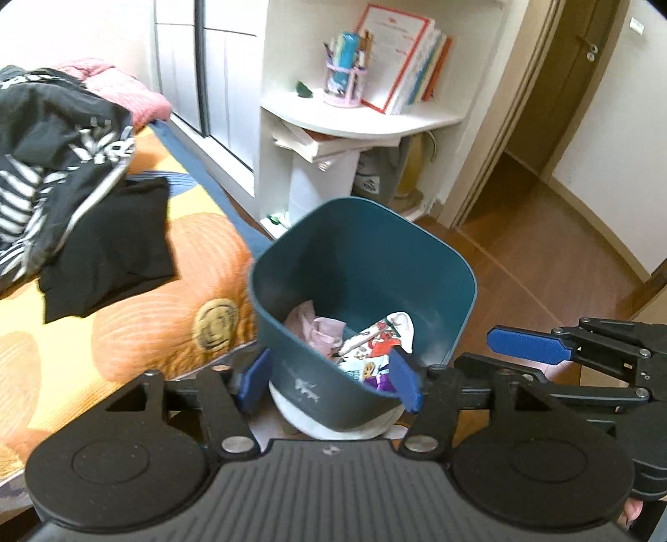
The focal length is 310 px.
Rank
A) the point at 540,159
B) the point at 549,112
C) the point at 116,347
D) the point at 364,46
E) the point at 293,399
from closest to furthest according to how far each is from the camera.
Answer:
the point at 116,347 → the point at 293,399 → the point at 364,46 → the point at 549,112 → the point at 540,159

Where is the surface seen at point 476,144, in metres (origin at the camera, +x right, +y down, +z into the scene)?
(0.466, -0.429, 0.857)

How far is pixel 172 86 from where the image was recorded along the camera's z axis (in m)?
1.083

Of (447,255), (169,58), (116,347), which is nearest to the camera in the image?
(116,347)

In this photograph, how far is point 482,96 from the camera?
0.740m

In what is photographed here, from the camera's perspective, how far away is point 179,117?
47.06 inches

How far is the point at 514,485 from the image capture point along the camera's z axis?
0.042m

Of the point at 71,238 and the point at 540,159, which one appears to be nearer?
the point at 71,238

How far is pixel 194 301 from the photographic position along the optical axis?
363mm

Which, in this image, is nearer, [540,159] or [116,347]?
[116,347]

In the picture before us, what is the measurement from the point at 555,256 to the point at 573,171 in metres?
0.798

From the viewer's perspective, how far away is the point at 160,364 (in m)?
0.337

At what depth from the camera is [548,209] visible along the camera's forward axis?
1.402m

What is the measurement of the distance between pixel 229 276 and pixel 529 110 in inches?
79.02

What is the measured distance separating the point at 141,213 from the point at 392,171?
2.379ft

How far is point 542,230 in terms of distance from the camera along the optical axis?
1265 mm

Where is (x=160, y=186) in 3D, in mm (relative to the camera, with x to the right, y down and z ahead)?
(-274, -148, 434)

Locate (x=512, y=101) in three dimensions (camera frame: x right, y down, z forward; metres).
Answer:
(0.530, -0.517, 0.693)

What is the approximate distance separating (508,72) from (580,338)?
2.886 ft

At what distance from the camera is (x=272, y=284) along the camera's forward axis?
1.275 ft

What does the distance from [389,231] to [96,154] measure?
1.579 feet

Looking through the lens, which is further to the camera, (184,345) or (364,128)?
(364,128)

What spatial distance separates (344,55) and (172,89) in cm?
100.1
